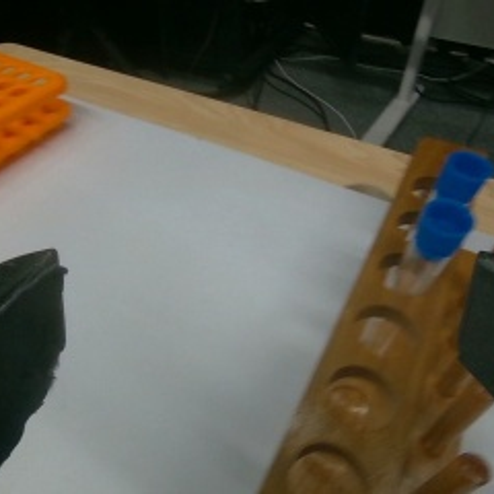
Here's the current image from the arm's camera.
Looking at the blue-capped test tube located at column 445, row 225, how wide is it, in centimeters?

1.3

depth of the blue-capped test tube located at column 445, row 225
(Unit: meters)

0.147

